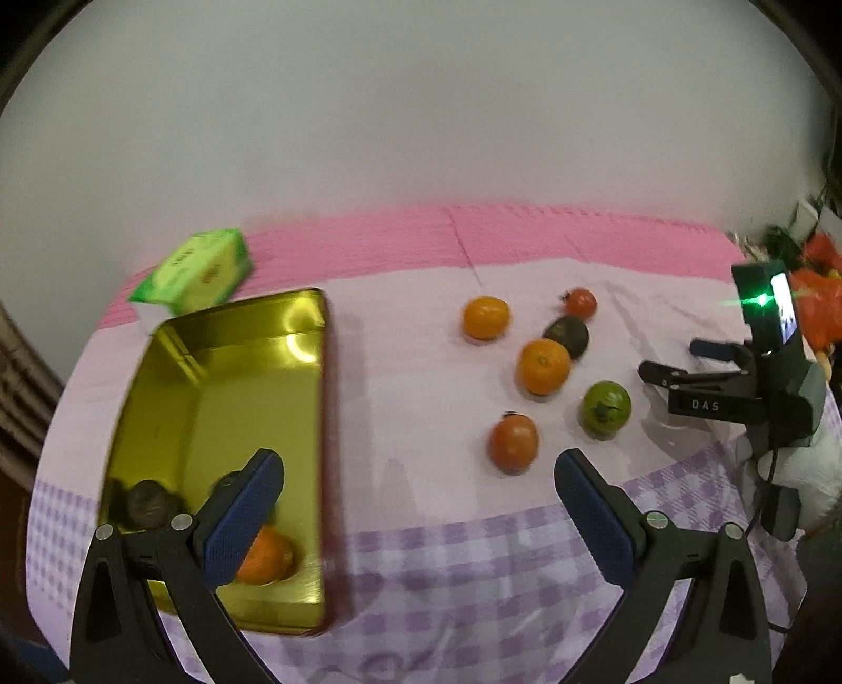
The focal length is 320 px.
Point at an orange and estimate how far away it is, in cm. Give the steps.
Location: (545, 362)
Endpoints: (536, 394), (551, 339)
Span in pixels = sqrt((551 - 536)**2 + (394 - 339)**2) = 57 px
Physical span ~ 4.0 cm
Distance from the camera = focal length * physical span / span in pixels = 320 * 4.0 / 57 = 22.5 cm
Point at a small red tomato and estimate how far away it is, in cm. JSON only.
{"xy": [580, 302], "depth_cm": 26.6}
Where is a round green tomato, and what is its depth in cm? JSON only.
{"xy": [606, 404], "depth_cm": 18.9}
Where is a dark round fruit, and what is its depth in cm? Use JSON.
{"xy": [568, 331], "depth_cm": 23.7}
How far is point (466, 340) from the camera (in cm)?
27.0
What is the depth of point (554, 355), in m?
0.21
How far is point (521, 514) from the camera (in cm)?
17.6
